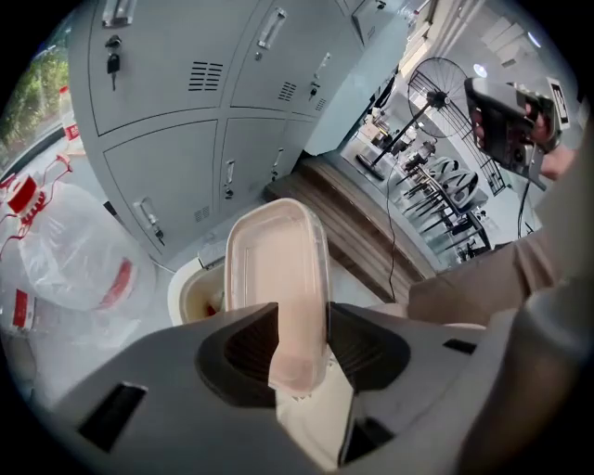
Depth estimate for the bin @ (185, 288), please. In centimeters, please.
About 16.2 cm.
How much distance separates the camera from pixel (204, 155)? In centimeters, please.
About 31.0 cm.
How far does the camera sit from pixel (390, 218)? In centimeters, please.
About 110.1 cm.
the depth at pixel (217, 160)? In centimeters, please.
About 36.2 cm.
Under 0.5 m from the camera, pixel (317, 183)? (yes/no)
No.
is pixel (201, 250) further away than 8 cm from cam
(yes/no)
Yes.
